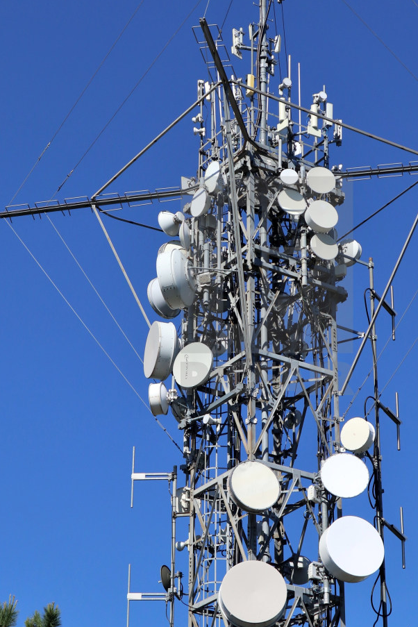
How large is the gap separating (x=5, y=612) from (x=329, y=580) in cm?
1018

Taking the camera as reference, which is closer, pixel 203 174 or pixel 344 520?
pixel 344 520

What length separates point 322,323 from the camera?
32425mm

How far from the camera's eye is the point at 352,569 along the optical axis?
2862 centimetres

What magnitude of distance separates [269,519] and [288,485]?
1.04 meters

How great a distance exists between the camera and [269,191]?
32.6 m

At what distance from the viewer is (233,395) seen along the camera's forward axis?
3048 cm

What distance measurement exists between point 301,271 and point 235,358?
9.30 ft

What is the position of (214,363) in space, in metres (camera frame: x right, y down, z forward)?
(0.13, 1.21, 32.59)

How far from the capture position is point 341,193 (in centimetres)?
3347

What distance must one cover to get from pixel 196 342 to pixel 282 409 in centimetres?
262

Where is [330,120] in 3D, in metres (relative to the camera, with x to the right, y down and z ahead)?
(3.09, -4.90, 33.58)

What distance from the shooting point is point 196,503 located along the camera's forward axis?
31471mm

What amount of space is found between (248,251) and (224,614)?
27.7 ft

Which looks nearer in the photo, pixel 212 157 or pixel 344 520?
pixel 344 520

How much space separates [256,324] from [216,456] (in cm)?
326

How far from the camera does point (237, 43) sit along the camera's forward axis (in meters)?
35.3

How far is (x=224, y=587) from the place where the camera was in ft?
89.8

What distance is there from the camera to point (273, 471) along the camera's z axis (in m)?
28.8

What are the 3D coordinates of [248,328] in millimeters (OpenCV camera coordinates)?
(912, 330, 30444)
